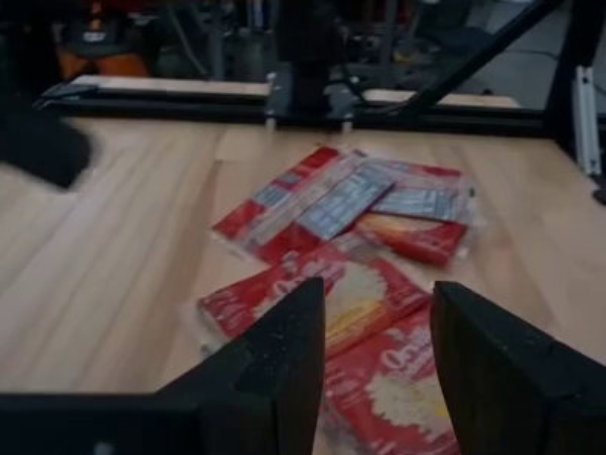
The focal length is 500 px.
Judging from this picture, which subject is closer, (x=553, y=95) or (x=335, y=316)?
(x=335, y=316)

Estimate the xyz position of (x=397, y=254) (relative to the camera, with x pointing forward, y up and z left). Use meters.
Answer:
(0.454, -0.025, -0.088)

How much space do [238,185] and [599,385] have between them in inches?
20.77

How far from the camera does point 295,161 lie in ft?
2.058

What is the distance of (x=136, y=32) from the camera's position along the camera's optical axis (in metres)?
3.103

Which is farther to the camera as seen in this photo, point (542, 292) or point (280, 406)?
point (542, 292)

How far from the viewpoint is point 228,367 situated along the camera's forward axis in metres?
0.067

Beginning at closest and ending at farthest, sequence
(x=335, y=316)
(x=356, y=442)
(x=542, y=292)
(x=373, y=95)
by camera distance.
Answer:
(x=356, y=442)
(x=335, y=316)
(x=542, y=292)
(x=373, y=95)

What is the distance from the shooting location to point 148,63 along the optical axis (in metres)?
3.155

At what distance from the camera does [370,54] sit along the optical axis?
315.3cm

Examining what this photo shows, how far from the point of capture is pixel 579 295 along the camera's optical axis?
1.353 feet

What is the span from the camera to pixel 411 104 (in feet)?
2.337

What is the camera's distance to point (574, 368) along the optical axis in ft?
0.207

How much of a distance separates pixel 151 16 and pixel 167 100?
2856 mm

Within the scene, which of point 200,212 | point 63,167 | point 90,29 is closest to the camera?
point 63,167

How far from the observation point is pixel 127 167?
1.969 feet

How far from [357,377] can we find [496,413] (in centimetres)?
26.0

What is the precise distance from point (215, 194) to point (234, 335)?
8.95 inches

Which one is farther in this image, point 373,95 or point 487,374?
point 373,95

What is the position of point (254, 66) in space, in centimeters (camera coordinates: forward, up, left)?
(346.0, 112.5, 33.6)

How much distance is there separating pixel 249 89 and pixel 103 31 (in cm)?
263.9

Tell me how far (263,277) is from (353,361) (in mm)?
113

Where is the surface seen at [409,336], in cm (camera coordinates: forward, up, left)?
(35.7, -7.9, -7.8)
